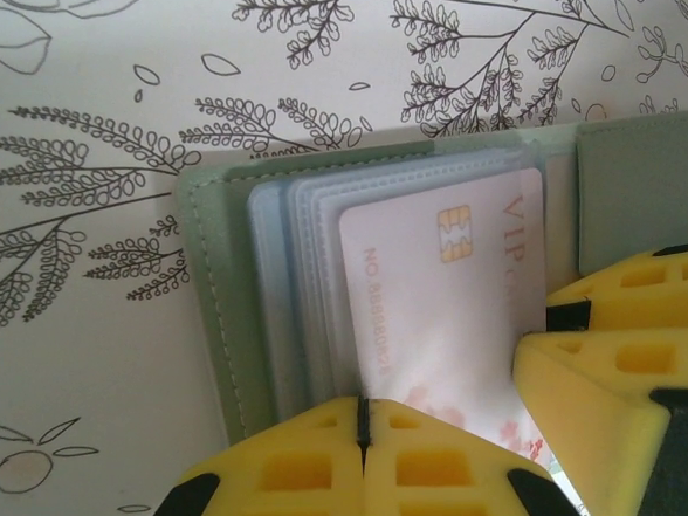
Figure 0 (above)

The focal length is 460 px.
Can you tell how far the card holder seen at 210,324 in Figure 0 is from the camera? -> approx. 9.2 centimeters
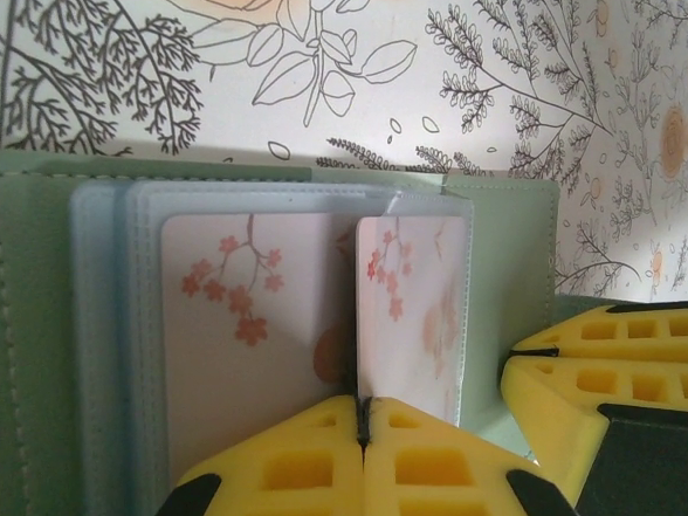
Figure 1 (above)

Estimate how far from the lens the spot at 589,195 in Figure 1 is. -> approx. 18.7 centimeters
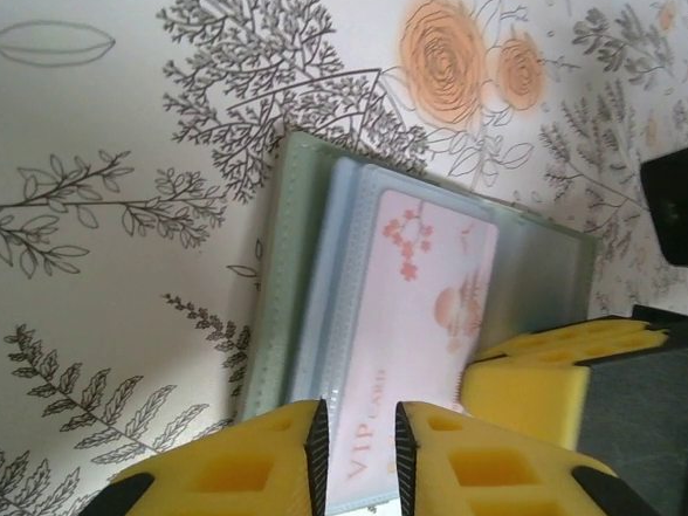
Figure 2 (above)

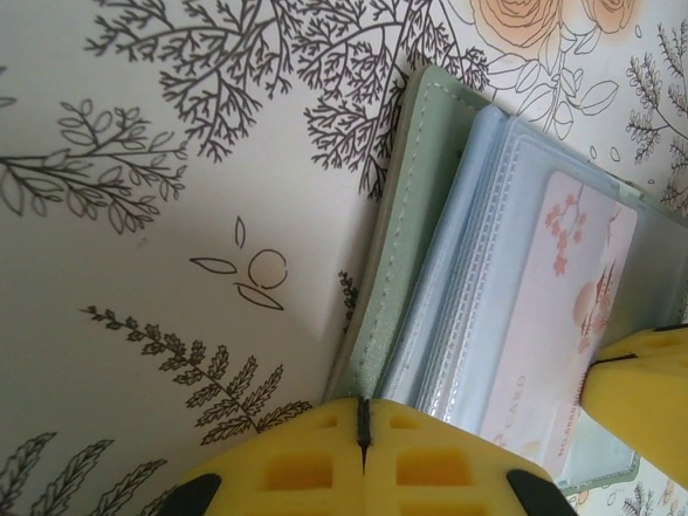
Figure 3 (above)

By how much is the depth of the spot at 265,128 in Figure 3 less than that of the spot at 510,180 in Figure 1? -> 7.2 centimeters
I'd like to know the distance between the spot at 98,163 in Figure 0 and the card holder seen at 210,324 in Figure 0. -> approx. 3.6 centimeters
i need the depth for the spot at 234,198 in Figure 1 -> approx. 8.2 centimeters
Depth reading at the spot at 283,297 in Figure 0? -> approx. 9.0 centimeters
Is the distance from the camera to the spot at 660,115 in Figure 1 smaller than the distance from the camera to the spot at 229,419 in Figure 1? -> no
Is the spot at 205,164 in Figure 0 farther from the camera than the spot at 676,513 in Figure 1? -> no
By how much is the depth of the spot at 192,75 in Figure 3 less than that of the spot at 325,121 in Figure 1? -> 3.4 centimeters
